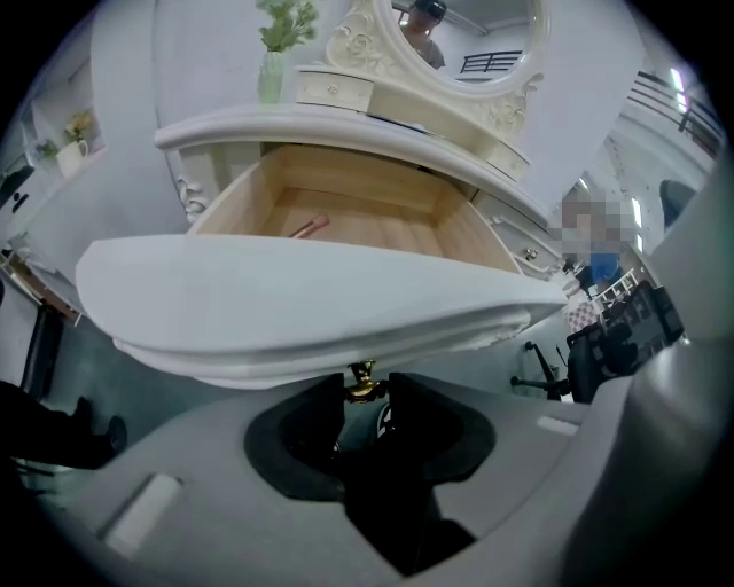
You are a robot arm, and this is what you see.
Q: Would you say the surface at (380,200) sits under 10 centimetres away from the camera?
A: No
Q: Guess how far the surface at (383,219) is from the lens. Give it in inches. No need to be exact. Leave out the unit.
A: 11
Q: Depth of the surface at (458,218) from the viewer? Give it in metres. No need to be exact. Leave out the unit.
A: 0.26
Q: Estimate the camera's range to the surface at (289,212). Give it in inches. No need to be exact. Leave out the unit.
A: 10
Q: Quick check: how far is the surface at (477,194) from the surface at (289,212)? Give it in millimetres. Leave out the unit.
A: 312
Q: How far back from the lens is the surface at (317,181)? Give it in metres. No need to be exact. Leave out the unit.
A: 0.27
